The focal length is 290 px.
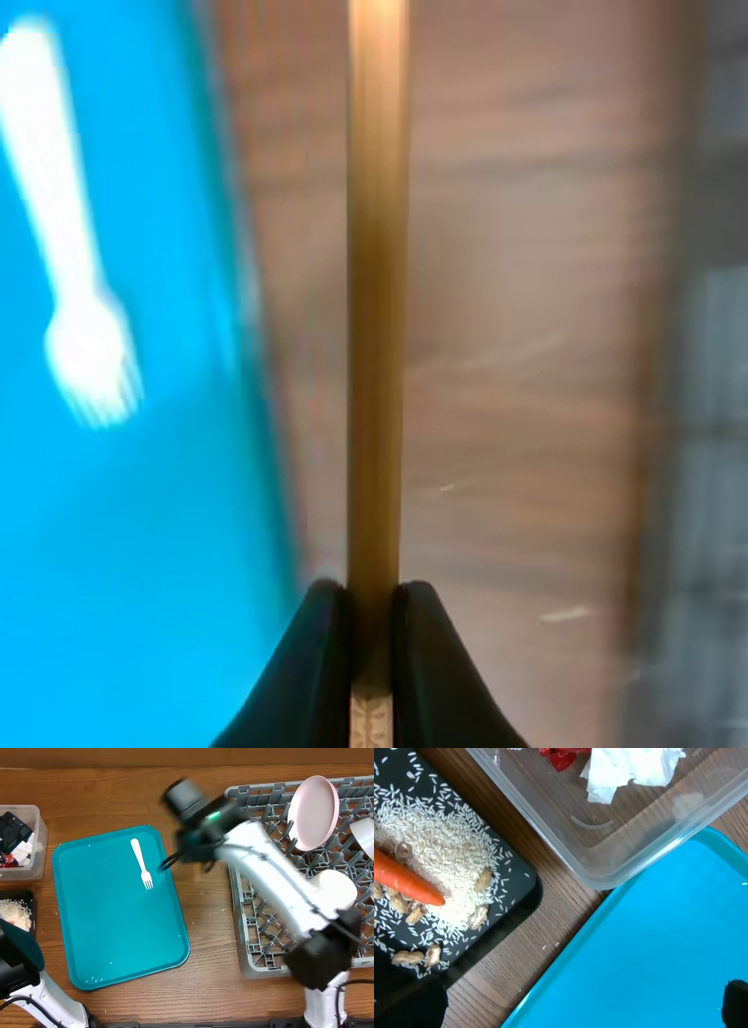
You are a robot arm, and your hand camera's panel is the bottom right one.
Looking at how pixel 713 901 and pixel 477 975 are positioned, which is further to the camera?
pixel 477 975

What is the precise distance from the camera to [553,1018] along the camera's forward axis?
1.045ft

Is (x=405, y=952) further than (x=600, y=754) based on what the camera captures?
Yes

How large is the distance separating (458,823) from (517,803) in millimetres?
114

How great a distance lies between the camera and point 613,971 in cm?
30.2

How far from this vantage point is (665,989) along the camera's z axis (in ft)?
1.003

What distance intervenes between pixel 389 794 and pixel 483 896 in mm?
116

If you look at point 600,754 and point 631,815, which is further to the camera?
point 631,815

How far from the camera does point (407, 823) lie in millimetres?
263

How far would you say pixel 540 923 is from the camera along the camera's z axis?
293mm

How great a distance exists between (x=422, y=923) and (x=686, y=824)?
0.826 feet

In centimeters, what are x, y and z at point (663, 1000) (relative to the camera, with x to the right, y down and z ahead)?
(11.2, 12.3, 30.9)

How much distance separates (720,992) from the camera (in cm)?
30.5

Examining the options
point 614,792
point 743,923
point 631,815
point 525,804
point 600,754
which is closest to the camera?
point 525,804

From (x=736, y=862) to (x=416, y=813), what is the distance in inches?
11.54

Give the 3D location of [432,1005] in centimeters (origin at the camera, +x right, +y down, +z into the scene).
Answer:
(-3.9, 3.5, 9.1)

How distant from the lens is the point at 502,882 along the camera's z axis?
0.917ft

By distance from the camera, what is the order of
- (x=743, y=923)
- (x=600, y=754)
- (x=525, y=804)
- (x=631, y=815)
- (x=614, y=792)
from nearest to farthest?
(x=525, y=804), (x=600, y=754), (x=614, y=792), (x=631, y=815), (x=743, y=923)

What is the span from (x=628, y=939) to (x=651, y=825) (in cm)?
11.5

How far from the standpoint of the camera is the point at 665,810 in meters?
0.261

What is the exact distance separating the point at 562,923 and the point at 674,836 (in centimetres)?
15.4

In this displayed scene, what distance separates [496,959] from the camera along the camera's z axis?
305mm

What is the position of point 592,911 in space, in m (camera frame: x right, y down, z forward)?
(0.031, 0.024, 0.288)
